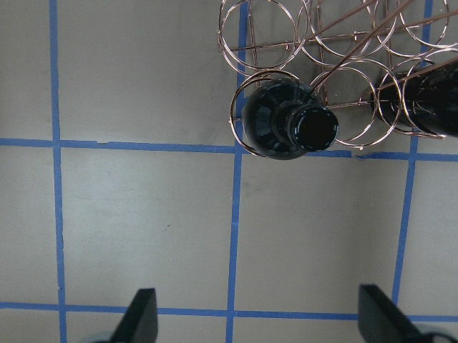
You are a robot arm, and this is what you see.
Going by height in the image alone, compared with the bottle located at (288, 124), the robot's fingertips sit lower.
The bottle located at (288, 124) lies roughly 0.101 m from the fingertips.
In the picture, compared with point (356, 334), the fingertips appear higher.
